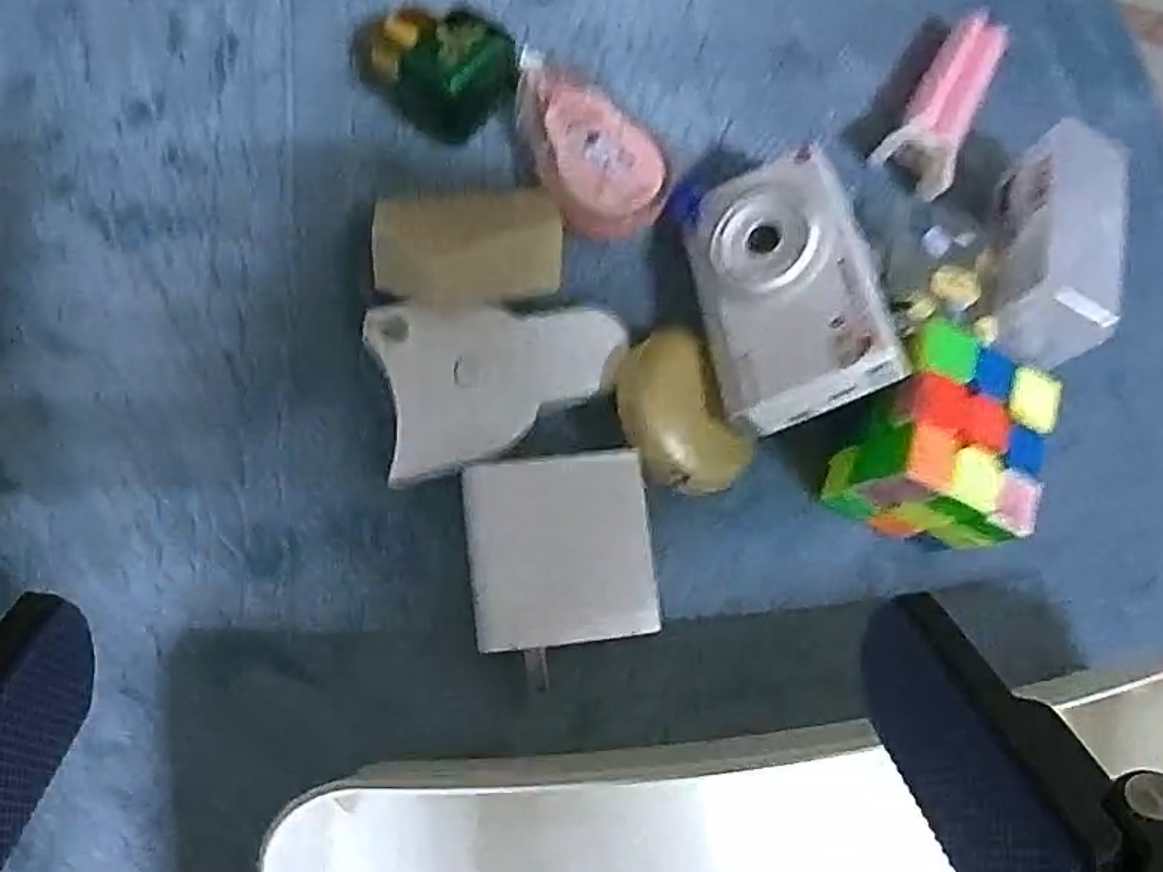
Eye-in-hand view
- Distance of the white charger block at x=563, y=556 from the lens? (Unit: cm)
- 24.8 centimetres.
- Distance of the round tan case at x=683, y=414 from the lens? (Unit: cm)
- 25.9 centimetres.
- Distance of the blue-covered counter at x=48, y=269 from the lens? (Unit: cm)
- 27.0 centimetres.
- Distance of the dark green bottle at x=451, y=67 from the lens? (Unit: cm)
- 28.3 centimetres.
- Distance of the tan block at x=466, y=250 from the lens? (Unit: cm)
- 25.7 centimetres.
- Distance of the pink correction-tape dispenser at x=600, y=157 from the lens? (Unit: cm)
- 28.5 centimetres.
